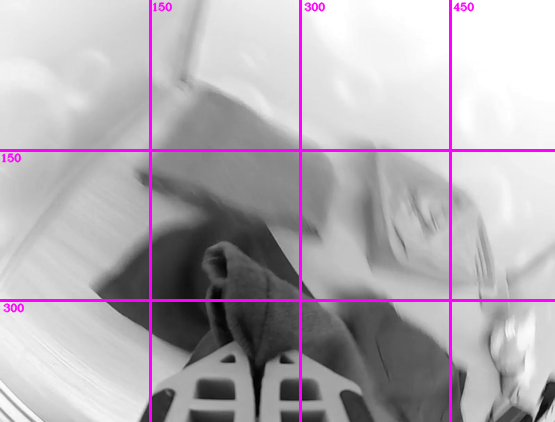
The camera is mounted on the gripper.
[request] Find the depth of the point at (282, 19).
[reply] 0.50m.
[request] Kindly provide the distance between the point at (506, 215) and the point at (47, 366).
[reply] 1.04m.
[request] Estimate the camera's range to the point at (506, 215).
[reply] 0.59m.
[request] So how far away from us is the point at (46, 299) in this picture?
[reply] 0.29m.
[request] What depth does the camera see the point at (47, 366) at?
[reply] 0.25m.
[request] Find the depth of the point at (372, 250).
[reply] 0.50m.
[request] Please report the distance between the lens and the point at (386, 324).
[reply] 0.40m.
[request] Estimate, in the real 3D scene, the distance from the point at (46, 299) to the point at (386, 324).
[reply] 0.50m.
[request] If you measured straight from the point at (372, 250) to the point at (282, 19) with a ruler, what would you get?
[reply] 0.49m.
